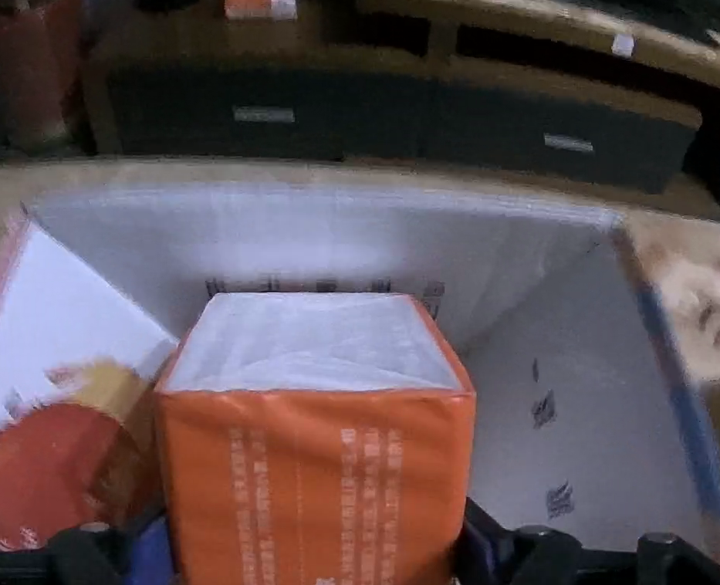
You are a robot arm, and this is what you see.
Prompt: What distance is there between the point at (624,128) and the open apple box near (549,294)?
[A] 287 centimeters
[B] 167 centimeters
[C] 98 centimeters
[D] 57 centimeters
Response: [C] 98 centimeters

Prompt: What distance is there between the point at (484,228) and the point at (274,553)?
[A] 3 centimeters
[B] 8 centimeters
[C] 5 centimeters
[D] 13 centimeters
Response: [D] 13 centimeters

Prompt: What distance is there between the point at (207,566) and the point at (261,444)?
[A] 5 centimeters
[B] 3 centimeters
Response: [B] 3 centimeters

